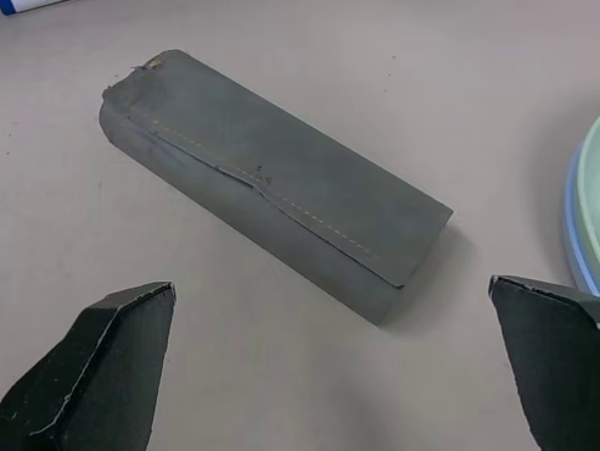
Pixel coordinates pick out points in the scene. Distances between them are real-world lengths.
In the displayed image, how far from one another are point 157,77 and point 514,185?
14.2 centimetres

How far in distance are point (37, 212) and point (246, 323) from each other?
0.272ft

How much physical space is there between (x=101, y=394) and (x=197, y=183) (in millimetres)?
106

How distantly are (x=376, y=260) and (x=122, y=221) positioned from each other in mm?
88

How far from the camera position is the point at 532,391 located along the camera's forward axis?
8.6cm

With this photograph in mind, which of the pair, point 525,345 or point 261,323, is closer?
point 525,345

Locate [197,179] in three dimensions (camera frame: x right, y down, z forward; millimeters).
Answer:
(-35, -15, 161)

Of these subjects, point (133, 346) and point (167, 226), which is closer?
point (133, 346)

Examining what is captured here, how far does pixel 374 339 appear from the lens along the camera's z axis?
0.154m

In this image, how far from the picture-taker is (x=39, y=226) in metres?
0.159

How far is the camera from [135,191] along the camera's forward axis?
0.172 m

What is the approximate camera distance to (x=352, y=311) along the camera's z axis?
159 millimetres

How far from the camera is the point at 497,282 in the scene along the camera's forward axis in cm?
9.9

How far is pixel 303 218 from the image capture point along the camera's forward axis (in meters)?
0.148

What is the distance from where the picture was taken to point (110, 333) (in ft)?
0.221

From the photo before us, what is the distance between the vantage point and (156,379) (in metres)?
0.093

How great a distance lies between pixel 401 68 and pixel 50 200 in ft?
0.517

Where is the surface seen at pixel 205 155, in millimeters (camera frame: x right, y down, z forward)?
(-31, -23, 156)

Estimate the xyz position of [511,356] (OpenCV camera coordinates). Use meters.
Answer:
(0.041, 0.026, 0.094)

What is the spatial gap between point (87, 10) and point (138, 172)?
0.310ft

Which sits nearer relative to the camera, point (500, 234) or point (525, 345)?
point (525, 345)
